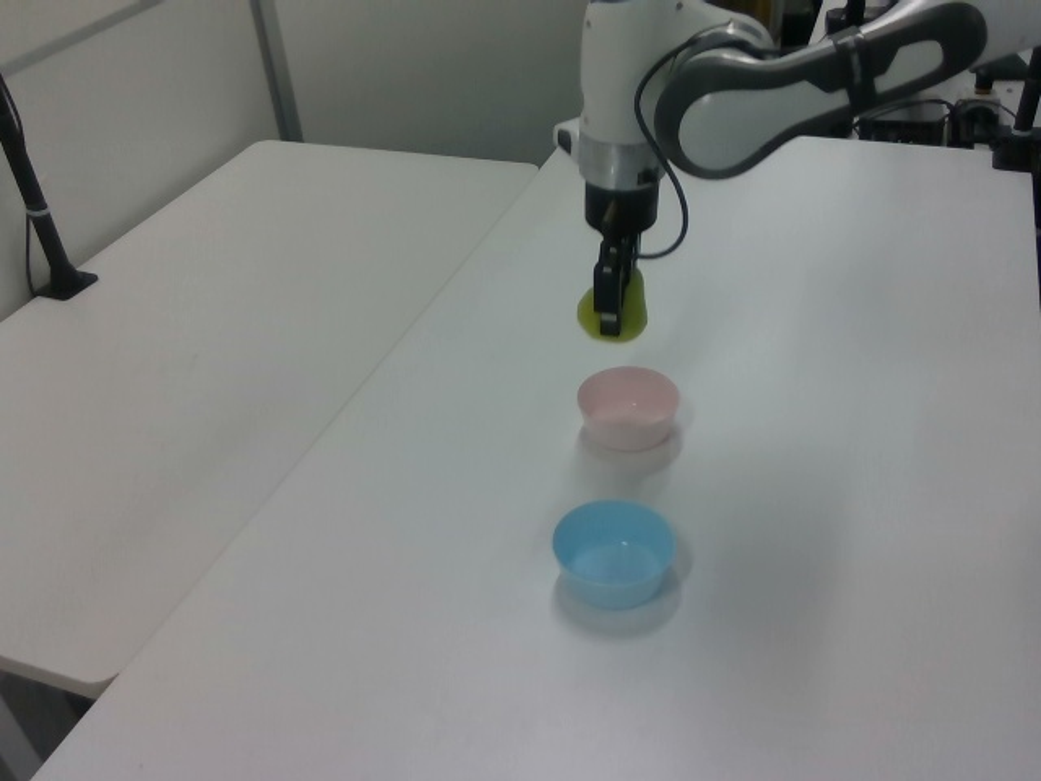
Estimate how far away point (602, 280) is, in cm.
98.7
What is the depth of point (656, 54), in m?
0.868
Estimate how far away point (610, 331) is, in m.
1.051
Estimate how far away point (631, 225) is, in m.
0.978
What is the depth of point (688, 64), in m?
0.821
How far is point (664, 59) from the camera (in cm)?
87.6
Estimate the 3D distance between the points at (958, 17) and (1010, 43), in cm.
6.4
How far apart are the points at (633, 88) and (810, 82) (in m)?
0.165
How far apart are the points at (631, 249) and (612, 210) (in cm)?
5.9
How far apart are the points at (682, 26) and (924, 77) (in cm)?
20.9
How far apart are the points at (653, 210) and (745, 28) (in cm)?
19.3
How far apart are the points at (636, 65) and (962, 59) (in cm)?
26.2
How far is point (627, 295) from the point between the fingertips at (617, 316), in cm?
3.3
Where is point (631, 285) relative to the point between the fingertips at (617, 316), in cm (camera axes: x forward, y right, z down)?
0.7, 1.7, -3.5
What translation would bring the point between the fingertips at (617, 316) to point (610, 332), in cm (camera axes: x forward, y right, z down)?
-3.9, -1.1, 2.0
